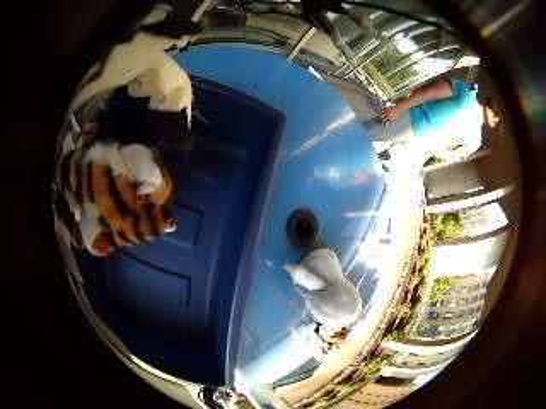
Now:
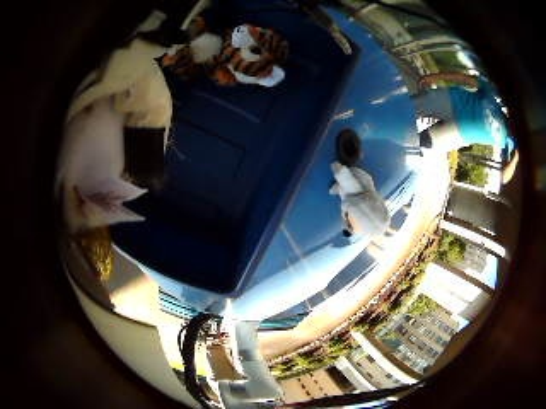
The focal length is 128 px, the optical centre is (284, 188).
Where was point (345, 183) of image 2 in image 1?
[305, 281]
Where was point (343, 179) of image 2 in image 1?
[302, 278]
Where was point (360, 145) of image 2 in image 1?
[316, 219]
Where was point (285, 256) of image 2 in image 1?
[269, 341]
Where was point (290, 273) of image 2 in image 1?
[281, 348]
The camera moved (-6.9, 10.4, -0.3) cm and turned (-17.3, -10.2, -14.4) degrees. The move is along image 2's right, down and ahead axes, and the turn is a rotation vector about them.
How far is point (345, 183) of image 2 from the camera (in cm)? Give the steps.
Match in image 1: (305, 281)
Lens distortion: too large to triangulate
Depth: about 19.8 cm
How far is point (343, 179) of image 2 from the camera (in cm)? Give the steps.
Match in image 1: (302, 278)
Lens distortion: too large to triangulate
Depth: about 19.8 cm
